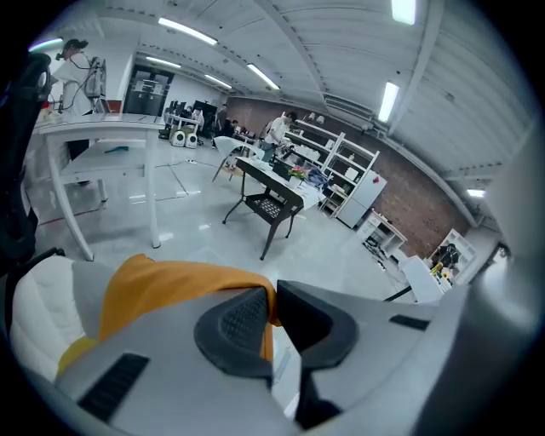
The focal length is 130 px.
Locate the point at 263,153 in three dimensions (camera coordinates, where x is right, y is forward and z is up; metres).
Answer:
(-0.104, 1.686, 0.897)

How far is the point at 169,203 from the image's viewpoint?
1.126 meters

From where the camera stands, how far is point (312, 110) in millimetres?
3352

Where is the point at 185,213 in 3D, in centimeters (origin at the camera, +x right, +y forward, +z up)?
(-84.8, 114.0, 4.6)

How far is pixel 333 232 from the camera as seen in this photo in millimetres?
2363

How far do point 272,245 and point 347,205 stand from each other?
9.001 feet

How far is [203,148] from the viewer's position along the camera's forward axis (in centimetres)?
348.1

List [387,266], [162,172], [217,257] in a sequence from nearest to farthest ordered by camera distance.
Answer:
[217,257], [162,172], [387,266]

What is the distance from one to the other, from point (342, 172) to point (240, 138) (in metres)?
3.983

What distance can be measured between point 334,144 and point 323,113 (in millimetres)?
1323

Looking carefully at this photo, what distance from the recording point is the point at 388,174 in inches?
107.83

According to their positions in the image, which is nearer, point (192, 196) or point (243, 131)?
point (192, 196)

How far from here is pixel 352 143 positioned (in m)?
2.687

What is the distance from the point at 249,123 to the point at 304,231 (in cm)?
519.6

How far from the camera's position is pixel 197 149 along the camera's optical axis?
3.172 metres

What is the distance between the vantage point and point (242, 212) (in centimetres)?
159.3

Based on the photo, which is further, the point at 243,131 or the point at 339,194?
the point at 243,131
